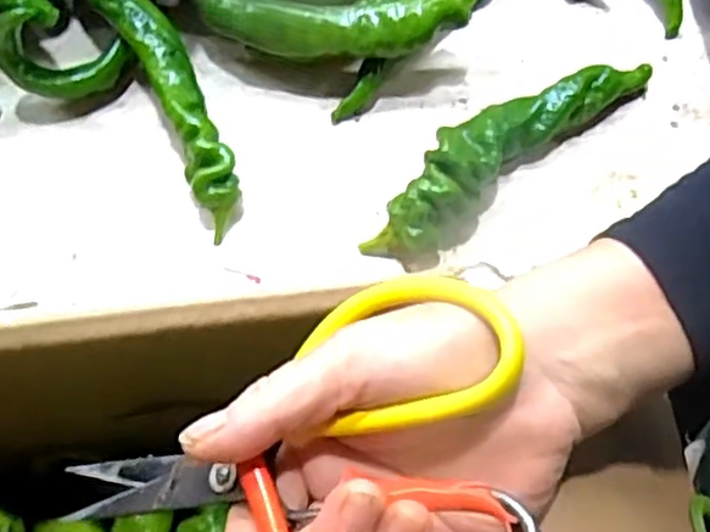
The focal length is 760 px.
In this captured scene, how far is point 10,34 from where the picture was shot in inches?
17.95

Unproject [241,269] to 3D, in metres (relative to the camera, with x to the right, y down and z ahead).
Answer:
(-0.068, 0.001, 0.469)

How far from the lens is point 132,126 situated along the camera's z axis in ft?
1.68

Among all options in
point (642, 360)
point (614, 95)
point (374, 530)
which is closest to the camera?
point (374, 530)

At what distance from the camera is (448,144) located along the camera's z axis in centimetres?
44.5

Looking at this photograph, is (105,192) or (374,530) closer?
(374,530)

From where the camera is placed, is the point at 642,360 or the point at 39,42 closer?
the point at 642,360

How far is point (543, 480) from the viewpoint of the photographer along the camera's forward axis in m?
0.25

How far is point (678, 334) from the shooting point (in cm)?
27.3

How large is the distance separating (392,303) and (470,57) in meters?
0.31

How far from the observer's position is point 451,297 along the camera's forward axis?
0.830 ft

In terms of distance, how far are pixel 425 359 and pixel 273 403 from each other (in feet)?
0.16

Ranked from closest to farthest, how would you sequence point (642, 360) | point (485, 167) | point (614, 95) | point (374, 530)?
point (374, 530), point (642, 360), point (485, 167), point (614, 95)

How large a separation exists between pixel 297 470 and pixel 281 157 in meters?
0.27

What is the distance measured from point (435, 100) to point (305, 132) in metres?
0.09

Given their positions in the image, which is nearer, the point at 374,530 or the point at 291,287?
the point at 374,530

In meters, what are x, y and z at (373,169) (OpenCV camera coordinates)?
(0.012, -0.063, 0.490)

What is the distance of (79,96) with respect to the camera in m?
0.50

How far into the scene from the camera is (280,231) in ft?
1.57

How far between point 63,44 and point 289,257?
0.23 meters

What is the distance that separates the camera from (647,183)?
0.48 m

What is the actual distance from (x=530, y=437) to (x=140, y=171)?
0.34m

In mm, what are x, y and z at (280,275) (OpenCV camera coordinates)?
(-44, 5, 466)
